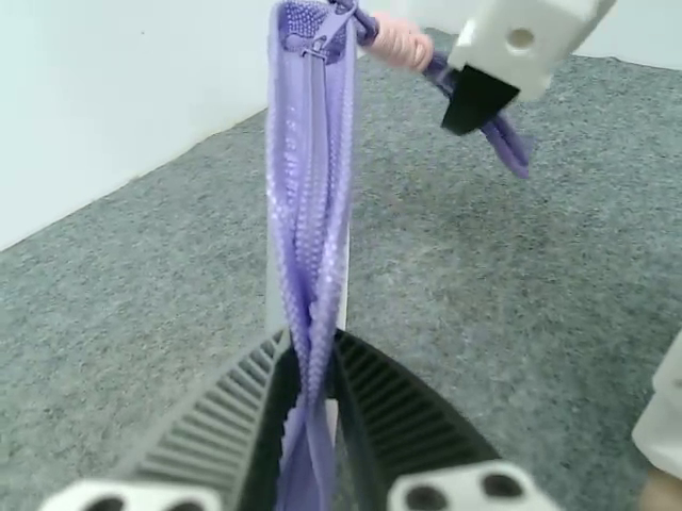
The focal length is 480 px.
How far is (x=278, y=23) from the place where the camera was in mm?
149

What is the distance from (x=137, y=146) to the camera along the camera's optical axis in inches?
20.17

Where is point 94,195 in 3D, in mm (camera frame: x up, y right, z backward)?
(62, -253, -498)

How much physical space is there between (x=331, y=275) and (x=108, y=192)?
458mm

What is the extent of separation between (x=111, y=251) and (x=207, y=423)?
37.9 centimetres

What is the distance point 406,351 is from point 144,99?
382 mm

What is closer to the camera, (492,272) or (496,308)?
(496,308)

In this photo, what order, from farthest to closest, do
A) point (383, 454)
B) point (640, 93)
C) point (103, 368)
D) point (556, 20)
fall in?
point (640, 93)
point (103, 368)
point (556, 20)
point (383, 454)

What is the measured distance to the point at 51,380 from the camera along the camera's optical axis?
32.8 centimetres

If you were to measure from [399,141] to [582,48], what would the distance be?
0.306 meters

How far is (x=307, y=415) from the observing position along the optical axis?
125mm

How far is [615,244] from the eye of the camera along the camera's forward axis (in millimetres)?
358

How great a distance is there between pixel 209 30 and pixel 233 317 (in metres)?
0.344

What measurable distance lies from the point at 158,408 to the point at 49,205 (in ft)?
0.912

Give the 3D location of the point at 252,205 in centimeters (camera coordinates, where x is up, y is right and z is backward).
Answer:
(4.7, -8.3, -45.5)

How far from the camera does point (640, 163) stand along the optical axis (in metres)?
0.426

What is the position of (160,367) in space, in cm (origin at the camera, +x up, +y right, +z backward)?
(-7.5, -12.0, -32.4)

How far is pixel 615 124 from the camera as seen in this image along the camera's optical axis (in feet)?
1.573

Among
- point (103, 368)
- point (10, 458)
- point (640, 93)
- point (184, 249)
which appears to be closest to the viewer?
point (10, 458)

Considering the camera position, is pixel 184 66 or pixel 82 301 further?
pixel 184 66

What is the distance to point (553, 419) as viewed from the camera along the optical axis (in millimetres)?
265

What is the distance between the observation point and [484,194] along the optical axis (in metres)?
0.421
